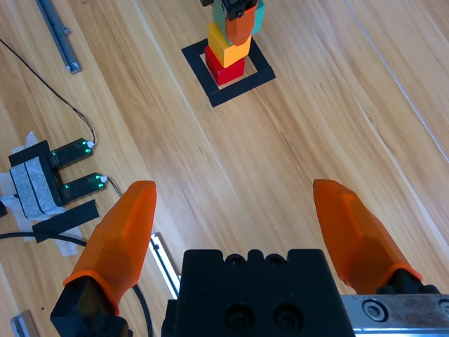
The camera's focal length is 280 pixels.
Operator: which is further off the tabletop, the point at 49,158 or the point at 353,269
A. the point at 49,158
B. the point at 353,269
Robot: B.
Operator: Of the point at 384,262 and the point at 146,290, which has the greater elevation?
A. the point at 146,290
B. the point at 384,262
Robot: B.
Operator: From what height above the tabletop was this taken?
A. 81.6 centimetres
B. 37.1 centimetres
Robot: B.
